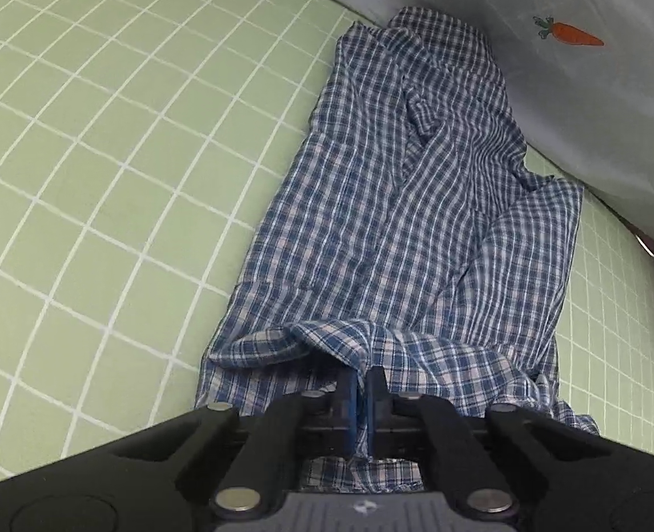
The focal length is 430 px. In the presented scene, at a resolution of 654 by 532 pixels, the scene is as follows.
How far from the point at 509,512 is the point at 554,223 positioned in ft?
1.042

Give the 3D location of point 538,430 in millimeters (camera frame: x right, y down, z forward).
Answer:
(46, 36, 80)

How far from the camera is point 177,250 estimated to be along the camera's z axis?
233 millimetres

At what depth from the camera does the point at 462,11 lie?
14.65 inches

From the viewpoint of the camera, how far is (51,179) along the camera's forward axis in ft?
0.686

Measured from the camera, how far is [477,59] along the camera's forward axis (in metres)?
0.390

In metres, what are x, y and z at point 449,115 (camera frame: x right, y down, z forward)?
(0.108, -0.137, 0.358)

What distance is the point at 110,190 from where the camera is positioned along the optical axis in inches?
8.87

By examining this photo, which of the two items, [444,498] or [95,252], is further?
[95,252]

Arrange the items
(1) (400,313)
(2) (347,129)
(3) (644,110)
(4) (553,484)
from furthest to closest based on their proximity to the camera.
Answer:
(3) (644,110), (2) (347,129), (1) (400,313), (4) (553,484)

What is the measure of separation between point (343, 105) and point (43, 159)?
0.211 meters

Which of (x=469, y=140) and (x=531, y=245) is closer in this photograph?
(x=531, y=245)

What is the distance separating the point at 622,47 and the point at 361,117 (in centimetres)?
28.1

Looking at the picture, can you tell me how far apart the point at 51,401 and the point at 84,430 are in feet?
0.074

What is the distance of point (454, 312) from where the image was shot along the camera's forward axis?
0.269 m

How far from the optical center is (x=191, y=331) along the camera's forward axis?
0.221 metres

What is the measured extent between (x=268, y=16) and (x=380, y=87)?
12.6 centimetres

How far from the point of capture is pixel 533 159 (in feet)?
1.524

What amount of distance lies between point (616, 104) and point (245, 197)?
404 mm

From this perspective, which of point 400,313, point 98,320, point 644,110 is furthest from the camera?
point 644,110

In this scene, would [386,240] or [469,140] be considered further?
[469,140]

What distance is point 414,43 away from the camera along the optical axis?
0.358 meters

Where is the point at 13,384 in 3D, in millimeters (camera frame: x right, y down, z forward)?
(-159, 57, 165)
